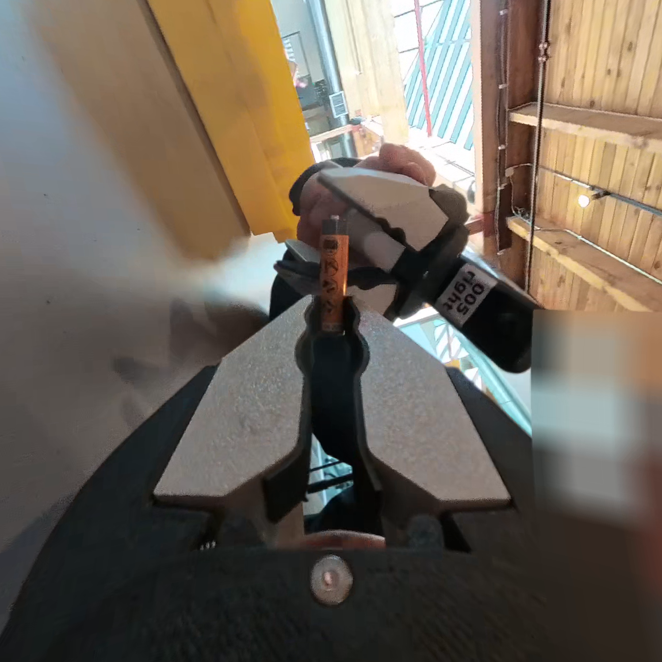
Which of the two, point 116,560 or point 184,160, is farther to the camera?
point 184,160

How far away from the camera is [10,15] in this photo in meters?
0.135

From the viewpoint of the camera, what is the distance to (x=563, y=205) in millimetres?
3969

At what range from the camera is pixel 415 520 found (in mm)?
60

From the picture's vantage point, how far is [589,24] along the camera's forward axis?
2.959 metres

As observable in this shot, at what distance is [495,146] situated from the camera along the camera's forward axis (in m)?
4.173

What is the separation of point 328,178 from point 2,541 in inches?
5.32

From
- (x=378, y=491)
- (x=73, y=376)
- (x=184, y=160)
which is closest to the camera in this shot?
(x=378, y=491)

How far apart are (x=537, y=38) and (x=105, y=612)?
511.6 centimetres

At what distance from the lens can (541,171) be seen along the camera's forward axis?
4138mm

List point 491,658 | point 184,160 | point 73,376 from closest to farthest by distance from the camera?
1. point 491,658
2. point 73,376
3. point 184,160

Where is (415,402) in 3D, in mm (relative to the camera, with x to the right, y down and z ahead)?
(20, 17, 84)

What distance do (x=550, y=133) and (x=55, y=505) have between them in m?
4.914

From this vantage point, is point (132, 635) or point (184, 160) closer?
point (132, 635)

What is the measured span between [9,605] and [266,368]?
7.3 cm

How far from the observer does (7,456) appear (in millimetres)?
86

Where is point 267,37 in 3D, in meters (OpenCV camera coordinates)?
(-0.056, -0.266, 0.322)

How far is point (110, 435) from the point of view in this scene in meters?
0.120

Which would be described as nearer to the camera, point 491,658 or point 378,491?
point 491,658

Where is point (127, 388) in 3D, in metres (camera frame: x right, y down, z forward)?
(-0.076, 0.022, 0.135)

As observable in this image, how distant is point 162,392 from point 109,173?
106 millimetres

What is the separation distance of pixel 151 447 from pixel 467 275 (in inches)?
9.16

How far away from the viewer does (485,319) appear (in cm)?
23.7
